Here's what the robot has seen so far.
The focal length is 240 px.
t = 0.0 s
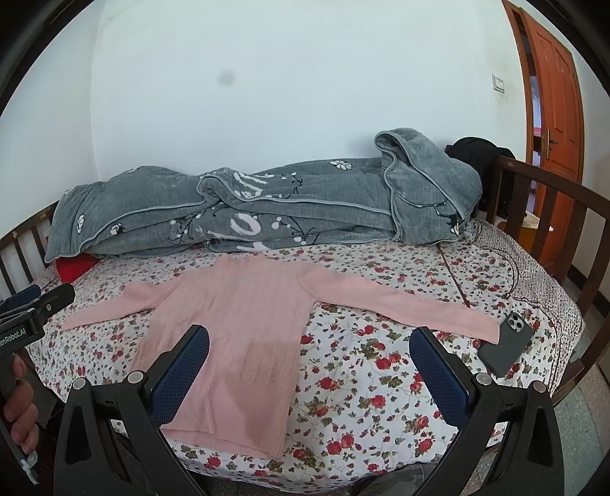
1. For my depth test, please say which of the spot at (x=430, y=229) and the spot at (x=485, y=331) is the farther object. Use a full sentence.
In this photo, of the spot at (x=430, y=229) and the spot at (x=485, y=331), the more distant one is the spot at (x=430, y=229).
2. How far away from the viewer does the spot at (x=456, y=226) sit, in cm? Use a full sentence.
The estimated depth of the spot at (x=456, y=226) from the camera is 60.3cm.
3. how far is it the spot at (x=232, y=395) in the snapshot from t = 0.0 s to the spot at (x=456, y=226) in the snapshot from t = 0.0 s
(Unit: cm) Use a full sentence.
Taking depth into account, the spot at (x=232, y=395) in the snapshot from t = 0.0 s and the spot at (x=456, y=226) in the snapshot from t = 0.0 s are 70.1cm apart.
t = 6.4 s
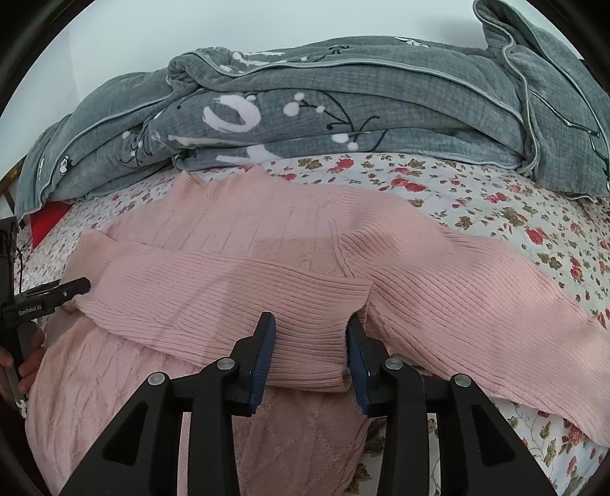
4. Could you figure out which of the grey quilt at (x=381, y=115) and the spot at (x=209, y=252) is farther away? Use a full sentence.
Ranking the grey quilt at (x=381, y=115) and the spot at (x=209, y=252) by depth, the farther comes out as the grey quilt at (x=381, y=115).
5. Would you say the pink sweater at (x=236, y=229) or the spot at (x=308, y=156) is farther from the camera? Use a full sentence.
Of the pink sweater at (x=236, y=229) and the spot at (x=308, y=156), the one farther from the camera is the spot at (x=308, y=156).
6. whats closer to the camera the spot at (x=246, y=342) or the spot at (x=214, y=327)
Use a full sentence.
From the camera's viewpoint, the closer of the spot at (x=246, y=342) and the spot at (x=214, y=327) is the spot at (x=246, y=342).
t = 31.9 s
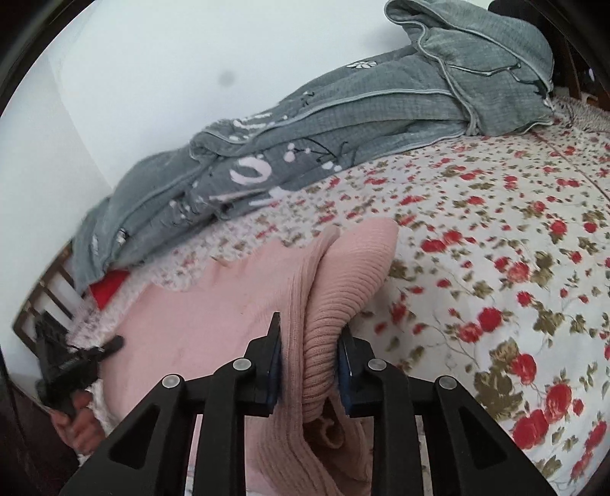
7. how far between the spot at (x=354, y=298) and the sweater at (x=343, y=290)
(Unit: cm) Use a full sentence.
Going straight from the spot at (x=354, y=298) to the sweater at (x=343, y=290) covers 0.7cm.
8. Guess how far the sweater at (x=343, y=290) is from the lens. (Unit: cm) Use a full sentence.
Along the camera's viewing axis, the sweater at (x=343, y=290) is 11.4cm out.
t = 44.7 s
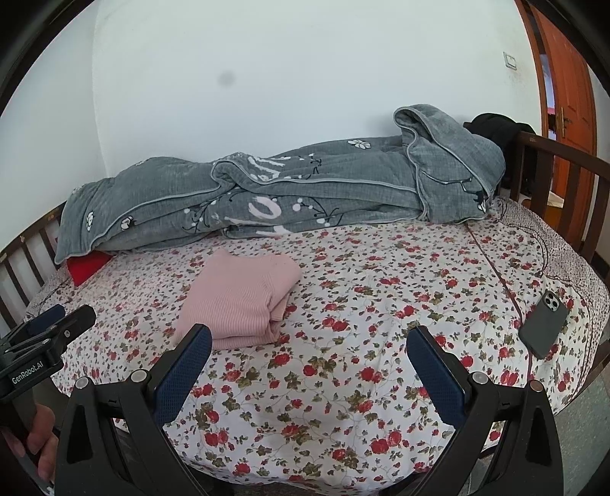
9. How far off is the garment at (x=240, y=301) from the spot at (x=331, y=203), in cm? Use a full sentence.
Measured point to point, the spot at (x=331, y=203) and the garment at (x=240, y=301) are 40.9cm apart.
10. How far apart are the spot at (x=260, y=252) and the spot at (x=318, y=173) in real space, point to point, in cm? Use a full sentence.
Going straight from the spot at (x=260, y=252) to the spot at (x=318, y=173) covers 29.1cm.
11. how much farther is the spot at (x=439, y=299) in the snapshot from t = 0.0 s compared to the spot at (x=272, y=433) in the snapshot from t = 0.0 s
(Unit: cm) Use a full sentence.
Taking the spot at (x=272, y=433) in the snapshot from t = 0.0 s as the reference, the spot at (x=439, y=299) in the snapshot from t = 0.0 s is farther away by 18.6cm.
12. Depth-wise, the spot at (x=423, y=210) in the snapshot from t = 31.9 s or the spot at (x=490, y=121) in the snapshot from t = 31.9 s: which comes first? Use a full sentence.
Looking at the spot at (x=423, y=210) in the snapshot from t = 31.9 s and the spot at (x=490, y=121) in the snapshot from t = 31.9 s, what sits nearer the lens is the spot at (x=423, y=210) in the snapshot from t = 31.9 s.
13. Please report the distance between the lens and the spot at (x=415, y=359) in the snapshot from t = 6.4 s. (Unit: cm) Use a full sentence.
The spot at (x=415, y=359) in the snapshot from t = 6.4 s has a depth from the camera of 10.0cm.
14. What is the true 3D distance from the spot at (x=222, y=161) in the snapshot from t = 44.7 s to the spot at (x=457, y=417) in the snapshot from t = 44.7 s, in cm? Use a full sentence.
Taking depth into account, the spot at (x=222, y=161) in the snapshot from t = 44.7 s and the spot at (x=457, y=417) in the snapshot from t = 44.7 s are 80.6cm apart.
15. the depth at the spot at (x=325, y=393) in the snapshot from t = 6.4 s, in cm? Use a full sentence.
From the lens, the spot at (x=325, y=393) in the snapshot from t = 6.4 s is about 9.4cm away.
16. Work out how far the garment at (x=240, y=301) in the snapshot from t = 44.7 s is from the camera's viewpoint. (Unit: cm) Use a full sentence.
Looking through the camera, the garment at (x=240, y=301) in the snapshot from t = 44.7 s is about 35.7cm away.
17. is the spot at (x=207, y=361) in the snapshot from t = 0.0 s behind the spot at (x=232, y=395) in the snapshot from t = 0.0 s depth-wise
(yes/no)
Yes.
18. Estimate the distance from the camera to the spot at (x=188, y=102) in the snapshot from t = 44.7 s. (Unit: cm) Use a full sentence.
Along the camera's viewing axis, the spot at (x=188, y=102) in the snapshot from t = 44.7 s is 77.3cm out.
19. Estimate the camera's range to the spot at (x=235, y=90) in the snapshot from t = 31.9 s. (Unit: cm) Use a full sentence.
The picture puts the spot at (x=235, y=90) in the snapshot from t = 31.9 s at a depth of 63.5cm.
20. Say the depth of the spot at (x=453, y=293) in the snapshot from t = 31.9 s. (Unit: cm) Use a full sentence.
The z-distance from the camera to the spot at (x=453, y=293) in the snapshot from t = 31.9 s is 14.0cm.
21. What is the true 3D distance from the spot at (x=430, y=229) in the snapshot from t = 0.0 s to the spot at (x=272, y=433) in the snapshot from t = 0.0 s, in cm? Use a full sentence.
The spot at (x=430, y=229) in the snapshot from t = 0.0 s and the spot at (x=272, y=433) in the snapshot from t = 0.0 s are 64.4cm apart.
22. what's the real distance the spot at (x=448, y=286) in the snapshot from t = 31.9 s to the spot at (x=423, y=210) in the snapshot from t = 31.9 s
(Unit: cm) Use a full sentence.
Between the spot at (x=448, y=286) in the snapshot from t = 31.9 s and the spot at (x=423, y=210) in the snapshot from t = 31.9 s, the distance is 12.0cm.
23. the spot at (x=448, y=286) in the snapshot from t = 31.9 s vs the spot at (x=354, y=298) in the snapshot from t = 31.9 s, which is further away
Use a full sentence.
Comparing the spot at (x=448, y=286) in the snapshot from t = 31.9 s with the spot at (x=354, y=298) in the snapshot from t = 31.9 s, the object at greater depth is the spot at (x=448, y=286) in the snapshot from t = 31.9 s.
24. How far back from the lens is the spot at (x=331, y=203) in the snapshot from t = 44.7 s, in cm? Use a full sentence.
The spot at (x=331, y=203) in the snapshot from t = 44.7 s has a depth from the camera of 65.3cm.
